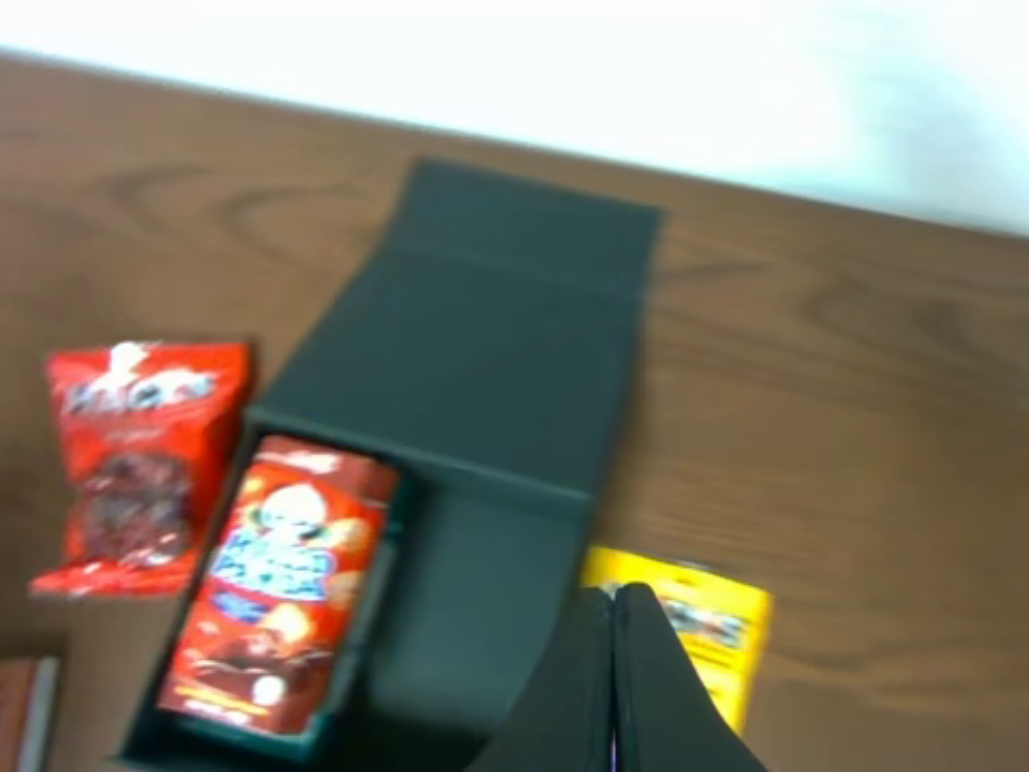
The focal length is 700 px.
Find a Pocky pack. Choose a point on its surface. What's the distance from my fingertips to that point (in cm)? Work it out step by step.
Where the fingertips would meet: pixel (601, 637), depth ≈ 9.5 cm
Pocky pack: pixel (148, 397), depth ≈ 45.0 cm
Ahead = object depth - fingertip depth = 45.0 - 9.5 = 35.5 cm
Right of the fingertips ≈ -29.6 cm
Down from the fingertips ≈ -2.5 cm
Total distance = sqrt(ahead^2 + right^2 + down^2) = sqrt(35.5^2 + (-29.6)^2 + (-2.5)^2) = 46.3 cm
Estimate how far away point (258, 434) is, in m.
0.393
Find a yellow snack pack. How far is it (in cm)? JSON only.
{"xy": [717, 607], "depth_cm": 43.4}
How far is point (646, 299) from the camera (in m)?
0.511
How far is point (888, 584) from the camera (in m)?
0.450
